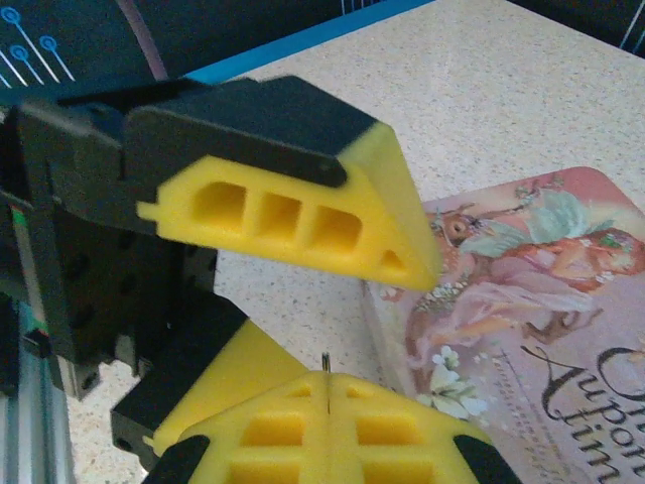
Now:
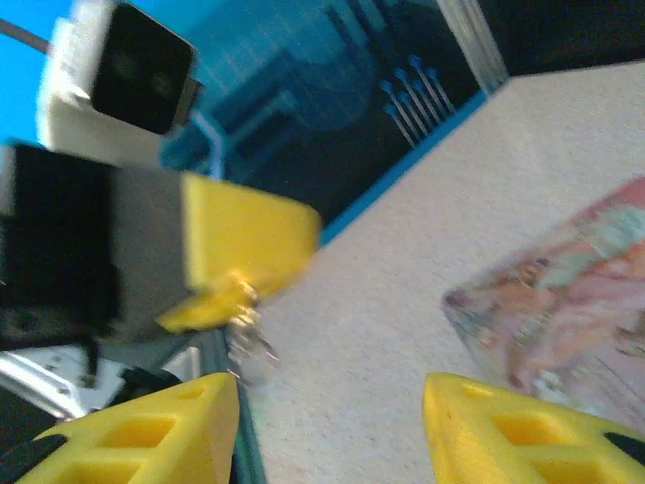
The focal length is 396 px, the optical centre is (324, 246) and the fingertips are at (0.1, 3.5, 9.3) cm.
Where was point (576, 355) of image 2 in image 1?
[481, 338]
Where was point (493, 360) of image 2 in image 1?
[394, 316]
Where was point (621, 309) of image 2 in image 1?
[536, 302]
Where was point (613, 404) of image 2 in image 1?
[503, 401]
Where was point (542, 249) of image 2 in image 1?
[476, 204]
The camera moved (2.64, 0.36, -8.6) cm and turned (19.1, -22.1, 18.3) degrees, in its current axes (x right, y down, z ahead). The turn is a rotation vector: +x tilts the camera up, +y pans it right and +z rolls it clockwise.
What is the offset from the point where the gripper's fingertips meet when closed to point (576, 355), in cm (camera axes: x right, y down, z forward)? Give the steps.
Same point in image 1: (481, 338)
Lens distortion: small
Without the rotation = (481, 338) rotated by (-19.1, 22.1, -18.3) degrees = (812, 436)
Disparity in x = 812 - 576 = 236 px
Pixels from centre = 812 - 324 = 488 px
Depth = (focal length × move right - pixels from centre × move ahead) / disparity = (396 × 2.64 - 488 × (-8.6)) / 236 = (1045.44 - (-4196.8)) / 236 = 5242.24 / 236 = 22.2 cm
Right of the camera ≈ 14.4 cm
Down from the camera ≈ 6.2 cm
From the fingertips = (right, down, depth) - fingertips = (14.4, 6.2, 22.2) - (0.1, 3.5, 9.3) = (14.3, 2.7, 12.9) cm
Between the fingers? no
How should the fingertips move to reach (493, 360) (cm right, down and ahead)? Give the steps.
Same point in image 1: (394, 316)
Lens distortion: small
Without the rotation = (394, 316) rotated by (-19.1, 22.1, -18.3) degrees = (646, 429)
Disparity in x = 646 - 493 = 153 px
Pixels from centre = 646 - 324 = 322 px
Depth = (focal length × move right - pixels from centre × move ahead) / disparity = (396 × 2.64 - 322 × (-8.6)) / 153 = (1045.44 - (-2769.2)) / 153 = 3814.64 / 153 = 24.9 cm
Right of the camera ≈ 10.8 cm
Down from the camera ≈ 7.3 cm
From the fingertips = (right, down, depth) - fingertips = (10.8, 7.3, 24.9) - (0.1, 3.5, 9.3) = (10.7, 3.8, 15.6) cm
Between the fingers? no
